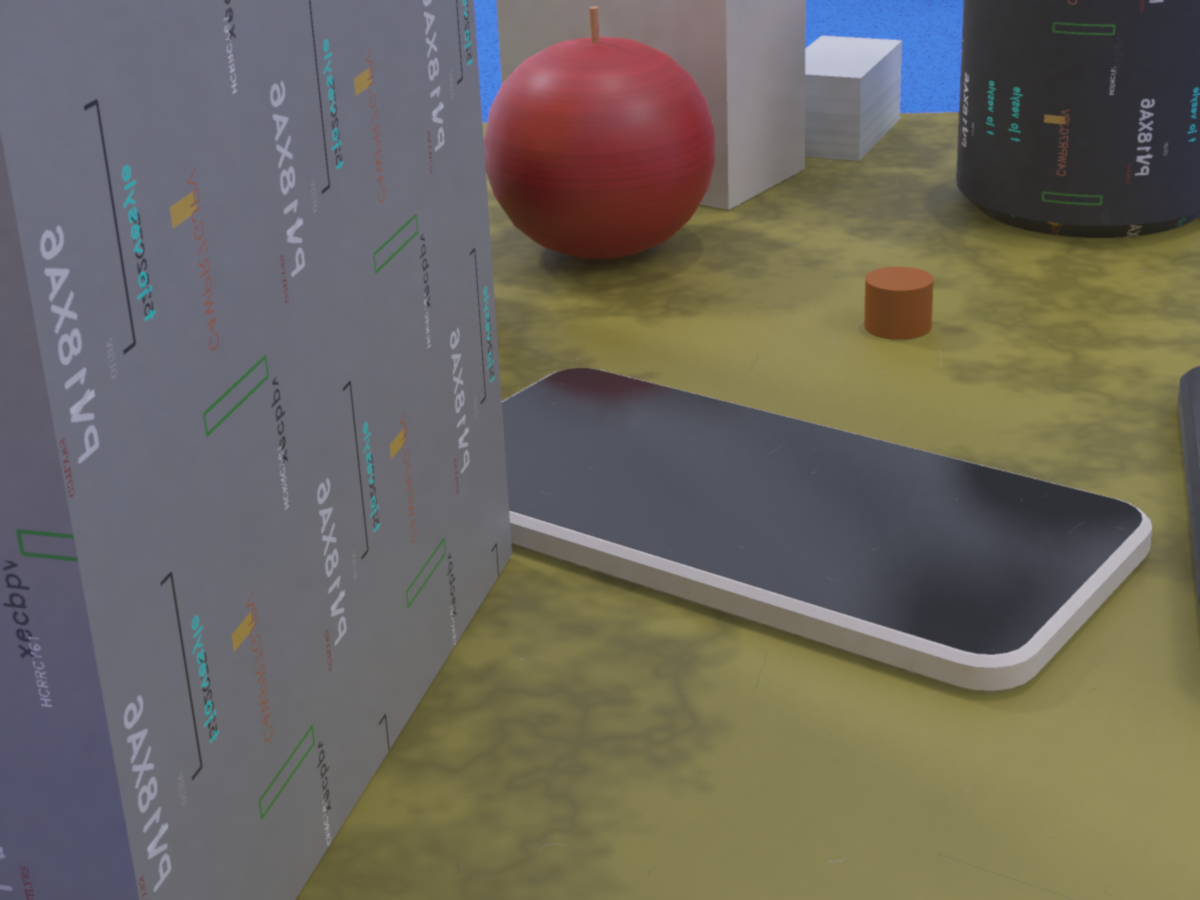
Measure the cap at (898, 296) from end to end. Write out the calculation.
True span ≈ 2.0 cm
Edges: (897, 339), (899, 267)
Span in the image = √((899 - 897)² + (339 - 267)²) = 72 px
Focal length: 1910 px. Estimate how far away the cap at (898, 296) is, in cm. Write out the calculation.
Distance from the camera = focal length · true span / span in the image = 1910 · 2.0 / 72 = 53.1 cm
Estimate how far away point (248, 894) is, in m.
0.292
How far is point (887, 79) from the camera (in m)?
0.677
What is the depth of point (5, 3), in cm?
21.0
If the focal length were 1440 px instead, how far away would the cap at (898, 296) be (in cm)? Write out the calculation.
Distance from the camera = focal length · true span / span in the image = 1440 · 2.0 / 72 = 40.0 cm
